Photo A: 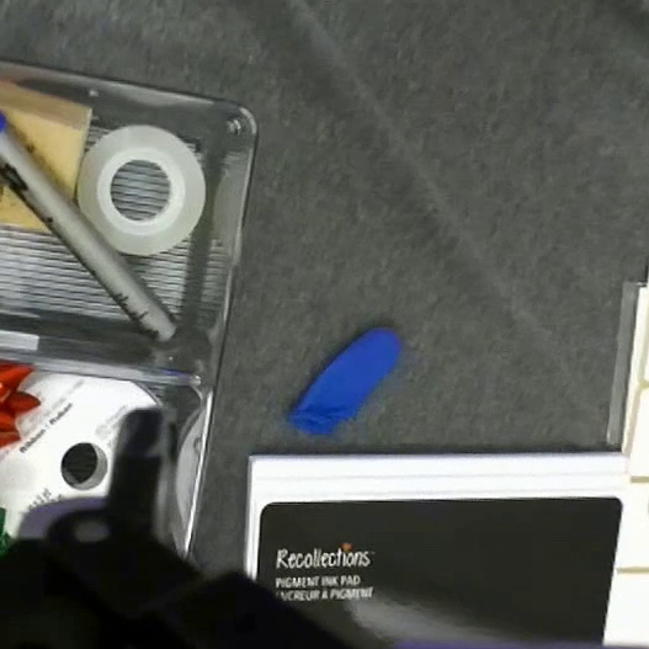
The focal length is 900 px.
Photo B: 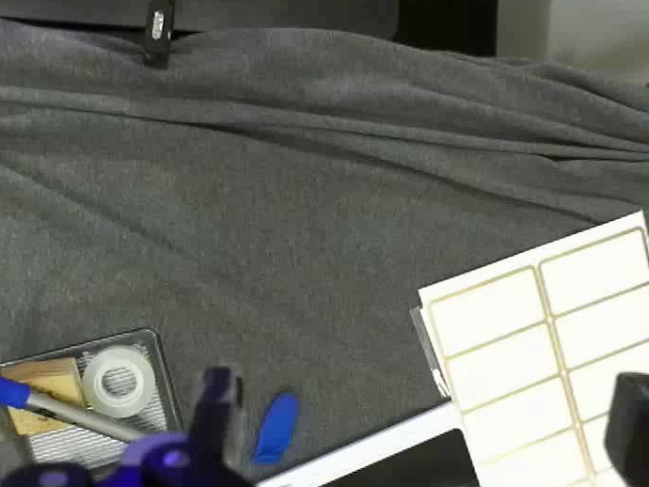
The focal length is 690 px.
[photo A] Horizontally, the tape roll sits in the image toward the left.
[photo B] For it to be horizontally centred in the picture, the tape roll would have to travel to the right.
